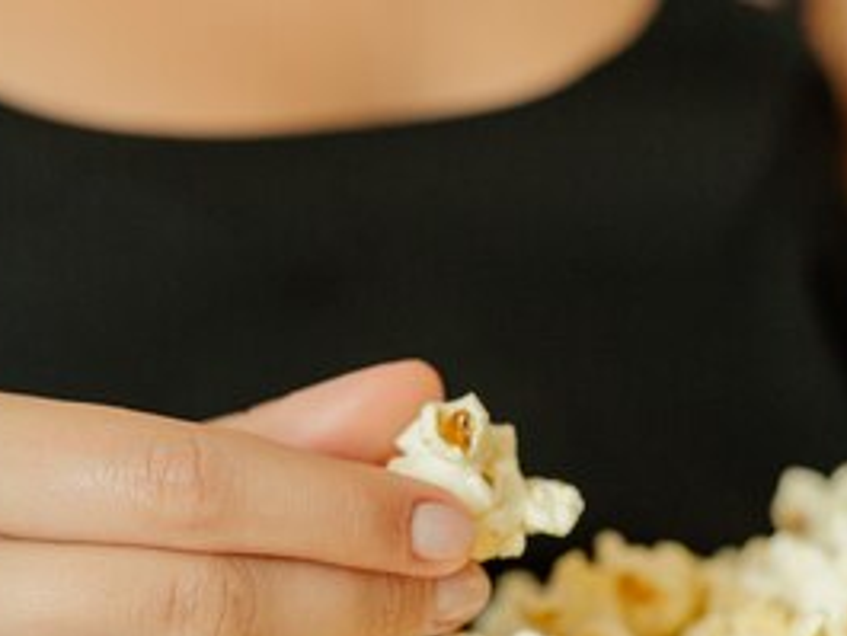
<question>Compute the depth of the piece of popcorn at [484, 477] in camera coordinates. Measure in inches.</question>
<answer>approx. 18.3in</answer>
